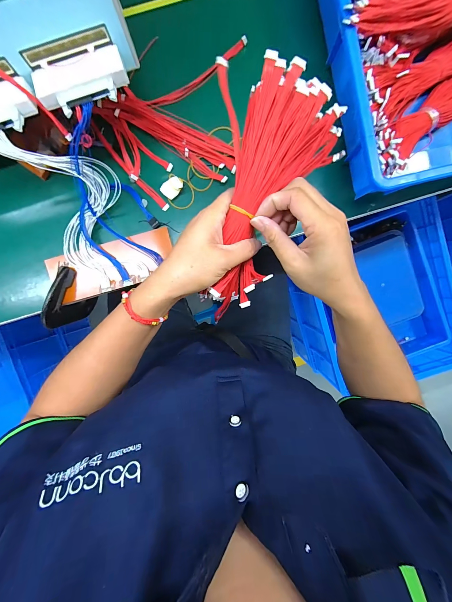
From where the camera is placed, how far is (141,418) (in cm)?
22.4

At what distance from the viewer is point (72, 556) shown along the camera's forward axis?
15.2 cm

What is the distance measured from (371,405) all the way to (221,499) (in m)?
0.240

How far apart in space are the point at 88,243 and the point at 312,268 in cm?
33.1

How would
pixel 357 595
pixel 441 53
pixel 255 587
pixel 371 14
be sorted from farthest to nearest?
pixel 441 53 > pixel 371 14 > pixel 255 587 > pixel 357 595

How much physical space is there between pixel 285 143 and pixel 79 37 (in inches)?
9.53

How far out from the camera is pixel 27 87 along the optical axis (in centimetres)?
26.3

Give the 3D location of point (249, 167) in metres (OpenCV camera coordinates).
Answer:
(0.023, -0.131, 0.238)

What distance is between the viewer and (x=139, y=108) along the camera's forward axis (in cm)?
36.4

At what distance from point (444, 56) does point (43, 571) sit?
0.692 m

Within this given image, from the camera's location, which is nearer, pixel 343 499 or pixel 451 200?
pixel 343 499

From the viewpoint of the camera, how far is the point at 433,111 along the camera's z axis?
352 millimetres

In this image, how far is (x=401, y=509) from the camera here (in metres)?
0.183

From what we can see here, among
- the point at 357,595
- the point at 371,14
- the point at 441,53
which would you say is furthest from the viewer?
the point at 441,53

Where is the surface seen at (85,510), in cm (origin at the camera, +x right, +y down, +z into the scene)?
(-9.8, 14.8, 17.1)

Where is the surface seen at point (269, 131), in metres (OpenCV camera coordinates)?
(0.041, -0.160, 0.229)

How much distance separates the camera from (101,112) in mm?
362

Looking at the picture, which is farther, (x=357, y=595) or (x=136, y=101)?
(x=136, y=101)

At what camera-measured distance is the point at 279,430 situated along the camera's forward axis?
0.727ft

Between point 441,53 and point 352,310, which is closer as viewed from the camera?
point 352,310

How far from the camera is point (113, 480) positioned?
18.3 cm

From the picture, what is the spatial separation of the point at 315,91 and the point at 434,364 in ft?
2.810
